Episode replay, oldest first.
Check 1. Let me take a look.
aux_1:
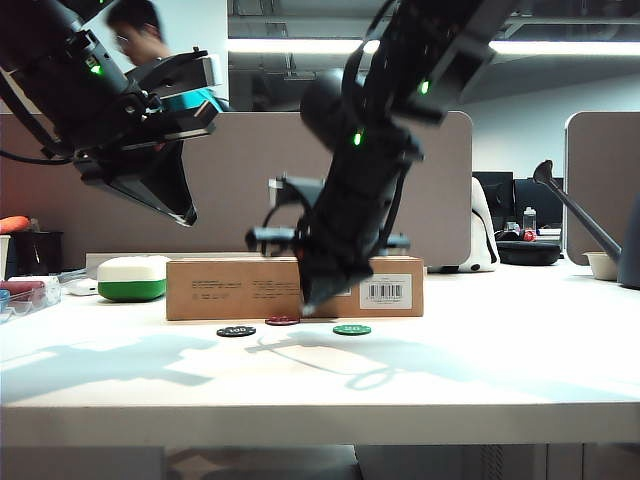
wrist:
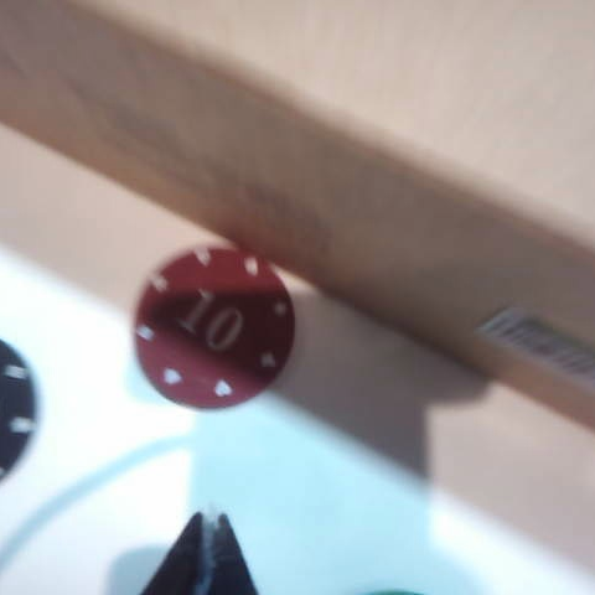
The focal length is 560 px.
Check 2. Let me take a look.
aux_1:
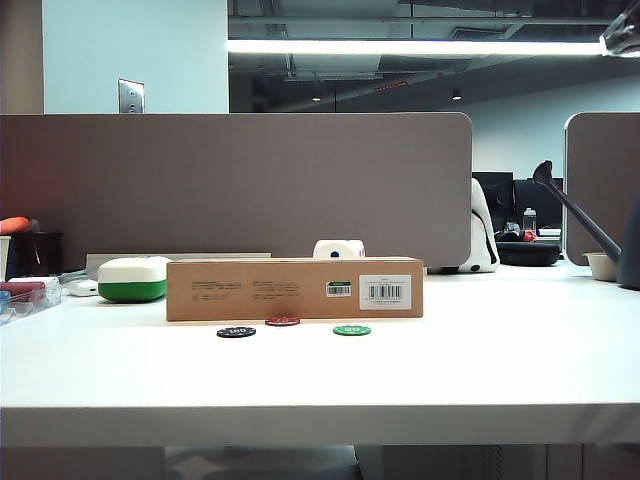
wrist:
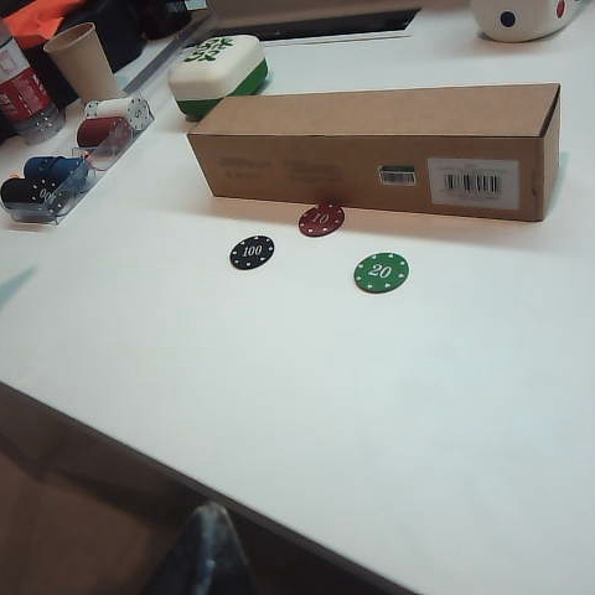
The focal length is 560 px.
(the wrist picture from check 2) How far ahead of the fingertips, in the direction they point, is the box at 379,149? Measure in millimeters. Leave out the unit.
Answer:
344
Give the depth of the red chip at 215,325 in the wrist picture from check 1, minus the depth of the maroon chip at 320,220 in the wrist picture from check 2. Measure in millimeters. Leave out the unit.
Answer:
-329
